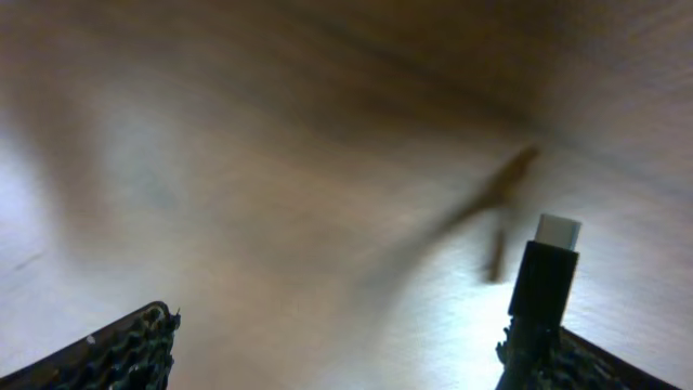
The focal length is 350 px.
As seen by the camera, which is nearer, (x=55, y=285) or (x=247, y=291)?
(x=247, y=291)

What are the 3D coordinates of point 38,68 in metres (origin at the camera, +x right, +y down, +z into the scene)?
(-0.092, -0.038, 0.105)

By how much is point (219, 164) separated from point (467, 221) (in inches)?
2.95

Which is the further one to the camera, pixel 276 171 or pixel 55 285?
pixel 55 285

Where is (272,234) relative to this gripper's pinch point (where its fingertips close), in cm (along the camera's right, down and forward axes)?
(-2.3, -2.2, 2.0)

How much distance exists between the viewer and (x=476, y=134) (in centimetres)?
8.8

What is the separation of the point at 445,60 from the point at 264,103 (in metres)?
0.048

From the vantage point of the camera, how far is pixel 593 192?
8.9cm

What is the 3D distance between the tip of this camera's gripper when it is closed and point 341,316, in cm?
3.0

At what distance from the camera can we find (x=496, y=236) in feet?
0.326

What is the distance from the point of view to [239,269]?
0.123 metres

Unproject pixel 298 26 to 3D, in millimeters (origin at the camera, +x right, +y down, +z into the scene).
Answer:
(-11, -41, 86)

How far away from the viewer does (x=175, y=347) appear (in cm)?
15.0

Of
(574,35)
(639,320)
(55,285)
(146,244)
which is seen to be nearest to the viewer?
(574,35)

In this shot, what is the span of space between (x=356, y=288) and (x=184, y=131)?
0.240ft

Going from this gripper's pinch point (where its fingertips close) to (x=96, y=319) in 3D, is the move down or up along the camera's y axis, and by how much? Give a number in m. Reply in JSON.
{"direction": "down", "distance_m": 0.020}

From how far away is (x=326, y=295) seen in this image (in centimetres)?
12.1

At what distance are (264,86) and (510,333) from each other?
8.9cm

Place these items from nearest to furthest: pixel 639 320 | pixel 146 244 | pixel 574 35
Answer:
pixel 574 35 < pixel 639 320 < pixel 146 244

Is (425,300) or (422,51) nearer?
(422,51)

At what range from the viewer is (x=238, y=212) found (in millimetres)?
113

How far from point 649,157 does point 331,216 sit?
3.22 inches

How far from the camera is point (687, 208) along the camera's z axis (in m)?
0.086

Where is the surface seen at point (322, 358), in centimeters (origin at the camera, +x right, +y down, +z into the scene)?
(-0.8, 6.3, 13.5)

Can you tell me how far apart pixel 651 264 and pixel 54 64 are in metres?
0.179

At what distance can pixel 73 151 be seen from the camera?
0.379 feet

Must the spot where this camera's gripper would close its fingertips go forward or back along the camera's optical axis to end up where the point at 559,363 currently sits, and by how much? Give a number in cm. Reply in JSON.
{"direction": "back", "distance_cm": 2.1}
